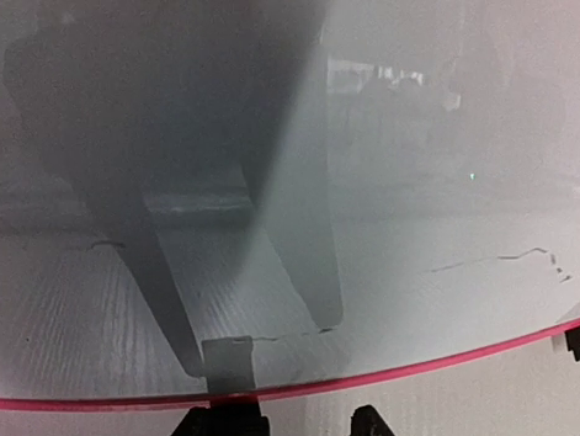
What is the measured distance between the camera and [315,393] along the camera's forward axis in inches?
5.00

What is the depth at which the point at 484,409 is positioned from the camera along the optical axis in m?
0.14

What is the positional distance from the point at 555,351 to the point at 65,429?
200 millimetres

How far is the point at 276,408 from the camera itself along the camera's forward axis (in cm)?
12.4

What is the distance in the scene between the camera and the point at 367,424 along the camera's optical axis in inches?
3.28

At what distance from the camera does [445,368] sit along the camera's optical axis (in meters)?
0.14

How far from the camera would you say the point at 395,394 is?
13.6cm

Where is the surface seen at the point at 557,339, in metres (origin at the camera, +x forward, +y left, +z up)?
(0.163, -0.125, -0.057)

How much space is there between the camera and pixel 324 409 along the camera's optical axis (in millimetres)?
128

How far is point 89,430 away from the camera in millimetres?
107

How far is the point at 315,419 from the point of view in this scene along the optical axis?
0.416 feet

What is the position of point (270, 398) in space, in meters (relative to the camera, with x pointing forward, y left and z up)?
(0.121, 0.006, -0.055)

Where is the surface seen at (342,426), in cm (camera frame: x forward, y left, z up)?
(12.8, -1.8, -7.0)
